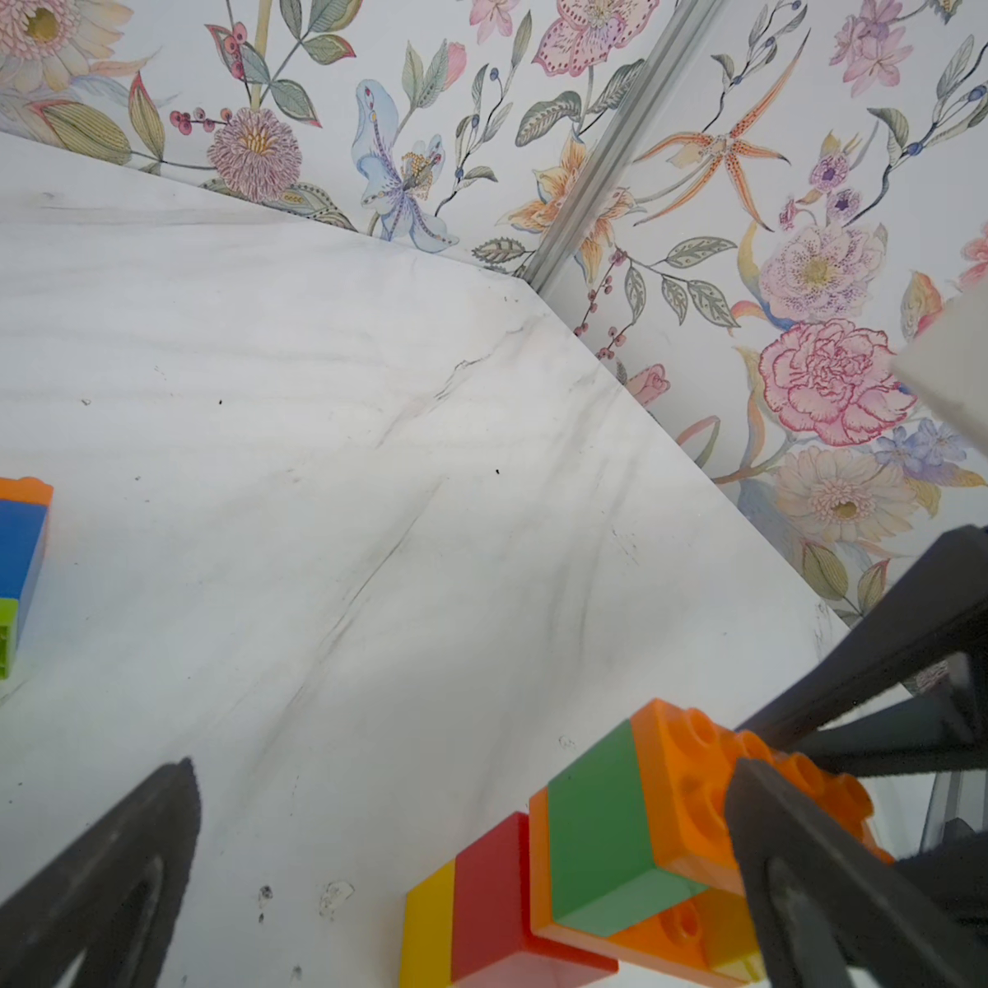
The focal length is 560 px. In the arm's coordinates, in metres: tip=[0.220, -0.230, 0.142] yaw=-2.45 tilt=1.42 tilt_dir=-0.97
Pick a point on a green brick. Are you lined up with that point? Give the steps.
Green brick: pixel (612, 887)
Spot straight below the gripper: below the picture
Offset right in the picture ≈ 0.042 m
Offset up in the picture ≈ -0.002 m
Picture right, in the arm's axes = (cos(yaw), sin(yaw)) = (cos(-2.45), sin(-2.45)) = (-0.770, -0.638)
Picture up, in the arm's axes = (-sin(yaw), cos(yaw)) = (0.638, -0.770)
Move = offset right × picture right + offset up × picture up = 0.042 × (-0.770, -0.638) + (-0.002) × (0.638, -0.770) = (-0.034, -0.025) m
New position = tip + move = (0.220, -0.230) + (-0.034, -0.025) = (0.186, -0.255) m
Length of the move = √((-0.034)² + (-0.025)²) = 0.042 m
Lined up (within 0.02 m)? 0.042 ≥ 0.02, so no
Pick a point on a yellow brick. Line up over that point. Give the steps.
Yellow brick: pixel (426, 931)
Spot straight below the gripper: below the picture
Offset right in the picture ≈ 0.048 m
Offset up in the picture ≈ 0.015 m
Picture right, in the arm's axes = (cos(yaw), sin(yaw)) = (cos(-2.45), sin(-2.45)) = (-0.770, -0.638)
Picture up, in the arm's axes = (-sin(yaw), cos(yaw)) = (0.638, -0.770)
Move = offset right × picture right + offset up × picture up = 0.048 × (-0.770, -0.638) + 0.015 × (0.638, -0.770) = (-0.027, -0.042) m
New position = tip + move = (0.220, -0.230) + (-0.027, -0.042) = (0.193, -0.272) m
Length of the move = √((-0.027)² + (-0.042)²) = 0.050 m
Lined up before the move (within 0.02 m)? 0.050 ≥ 0.02, so no
